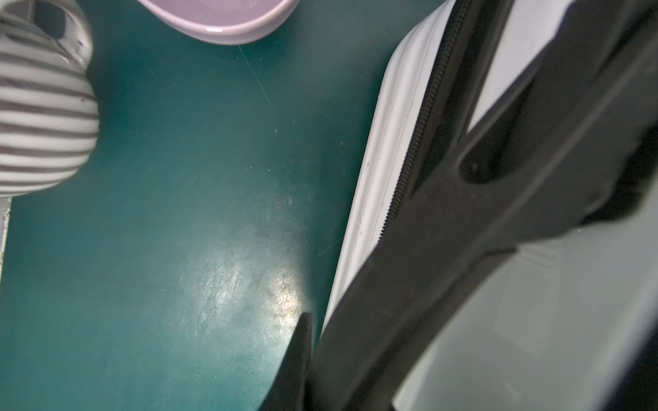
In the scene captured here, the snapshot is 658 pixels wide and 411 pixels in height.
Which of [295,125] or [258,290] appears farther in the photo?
[258,290]

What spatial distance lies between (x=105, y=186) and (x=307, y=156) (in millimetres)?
162

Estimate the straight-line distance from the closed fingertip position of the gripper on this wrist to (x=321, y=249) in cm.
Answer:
13.0

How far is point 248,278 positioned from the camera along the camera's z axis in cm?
21.9

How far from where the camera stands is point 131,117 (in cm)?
17.3

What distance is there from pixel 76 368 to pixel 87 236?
0.124 metres

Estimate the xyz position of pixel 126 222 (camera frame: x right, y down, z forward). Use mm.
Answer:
(-165, 16, 189)

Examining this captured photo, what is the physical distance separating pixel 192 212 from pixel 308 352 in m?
0.173

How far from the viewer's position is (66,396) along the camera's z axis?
0.702ft

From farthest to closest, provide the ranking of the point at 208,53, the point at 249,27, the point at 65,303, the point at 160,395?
the point at 160,395, the point at 65,303, the point at 208,53, the point at 249,27

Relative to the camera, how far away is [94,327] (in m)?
0.204

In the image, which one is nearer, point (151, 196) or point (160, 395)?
point (151, 196)

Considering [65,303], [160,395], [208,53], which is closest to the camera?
[208,53]

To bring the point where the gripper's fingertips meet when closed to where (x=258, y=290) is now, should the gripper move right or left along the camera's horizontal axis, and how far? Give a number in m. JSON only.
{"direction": "left", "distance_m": 0.066}

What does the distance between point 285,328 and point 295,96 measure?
21.1 centimetres

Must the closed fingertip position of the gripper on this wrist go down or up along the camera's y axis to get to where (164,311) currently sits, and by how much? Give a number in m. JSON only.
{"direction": "down", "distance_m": 0.044}

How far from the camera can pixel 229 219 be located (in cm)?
20.3

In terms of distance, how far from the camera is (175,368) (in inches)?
8.95

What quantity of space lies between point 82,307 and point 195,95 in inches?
7.74

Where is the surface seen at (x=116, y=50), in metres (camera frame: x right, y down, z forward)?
(-0.149, -0.100, 0.163)

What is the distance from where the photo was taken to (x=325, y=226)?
22.0 cm

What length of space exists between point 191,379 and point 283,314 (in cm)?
11.2

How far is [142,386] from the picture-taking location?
0.226 meters

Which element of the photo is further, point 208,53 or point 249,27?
point 208,53

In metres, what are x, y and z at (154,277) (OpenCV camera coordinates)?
(-0.152, 0.063, 0.203)

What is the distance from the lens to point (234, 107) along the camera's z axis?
7.24 inches

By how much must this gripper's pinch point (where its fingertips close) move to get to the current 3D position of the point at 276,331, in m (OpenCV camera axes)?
(-0.052, 0.075, 0.143)
